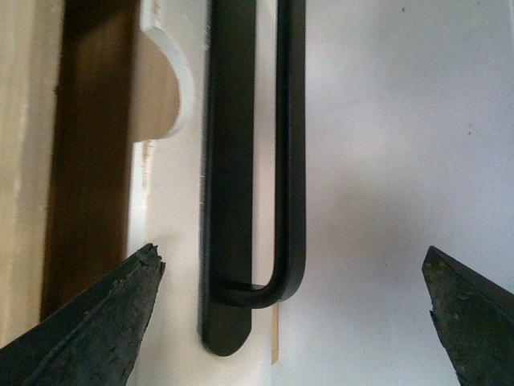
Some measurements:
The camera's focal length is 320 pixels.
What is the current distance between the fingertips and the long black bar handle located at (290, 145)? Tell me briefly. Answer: approx 0.035 meters
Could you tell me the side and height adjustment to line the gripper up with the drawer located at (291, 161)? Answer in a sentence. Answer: The move is 0.000 meters to the right and 0.027 meters up.
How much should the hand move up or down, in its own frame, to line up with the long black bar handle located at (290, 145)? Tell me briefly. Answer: Shift 0.031 meters up.
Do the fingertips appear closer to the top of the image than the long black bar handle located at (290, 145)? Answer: No.
